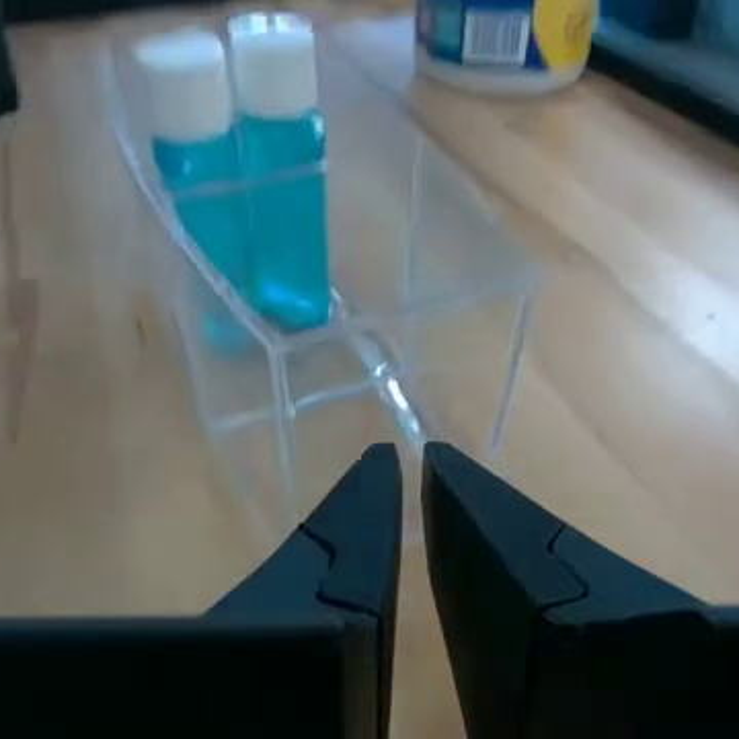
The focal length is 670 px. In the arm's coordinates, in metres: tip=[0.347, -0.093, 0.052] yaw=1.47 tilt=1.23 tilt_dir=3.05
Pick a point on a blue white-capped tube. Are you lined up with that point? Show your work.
Blue white-capped tube: at (276, 175)
Spot straight below the gripper: (411, 665)
Error right in the image ≈ -0.033 m
Error up in the image ≈ 0.110 m
Image right, in the arm's axes = (cos(yaw), sin(yaw)) = (cos(1.47), sin(1.47)) = (0.101, 0.995)
Image up, in the arm's axes = (-sin(yaw), cos(yaw)) = (-0.995, 0.101)
Move = error right · image right + error up · image up = -0.033 · (0.101, 0.995) + 0.110 · (-0.995, 0.101) = (-0.113, -0.022) m
Goal = tip + move = (0.347, -0.093) + (-0.113, -0.022) = (0.234, -0.115) m
Distance to move = √((-0.113)² + (-0.022)²) = 0.115 m
Lined up (within 0.02 m)? 0.115 ≥ 0.02, so no
